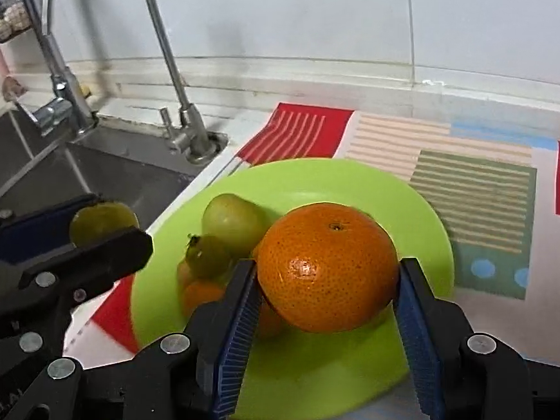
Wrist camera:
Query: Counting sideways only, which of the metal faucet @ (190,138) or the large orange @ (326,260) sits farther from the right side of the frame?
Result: the metal faucet
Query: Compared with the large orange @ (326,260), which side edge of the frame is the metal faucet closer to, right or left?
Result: left
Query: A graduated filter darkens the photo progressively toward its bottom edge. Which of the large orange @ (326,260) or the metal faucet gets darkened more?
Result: the large orange
